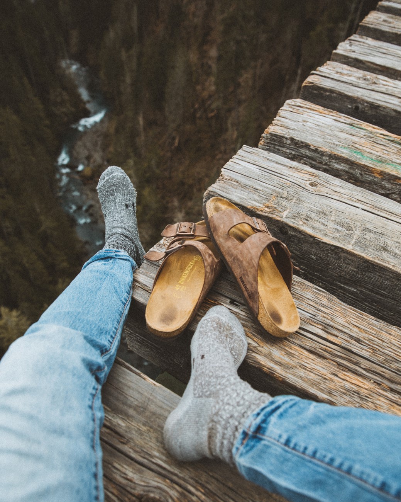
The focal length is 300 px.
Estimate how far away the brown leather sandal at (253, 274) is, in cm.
82.8
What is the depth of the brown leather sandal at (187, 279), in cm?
84.6
